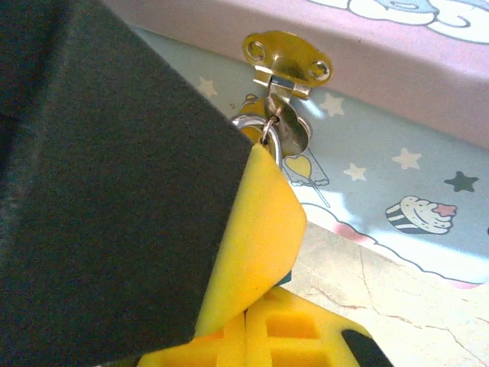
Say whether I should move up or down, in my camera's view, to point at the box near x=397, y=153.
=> up
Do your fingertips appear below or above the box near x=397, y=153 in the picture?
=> below
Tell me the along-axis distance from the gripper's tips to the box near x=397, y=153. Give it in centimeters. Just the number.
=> 2.0
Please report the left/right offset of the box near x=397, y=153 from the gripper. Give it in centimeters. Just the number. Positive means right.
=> +4.7
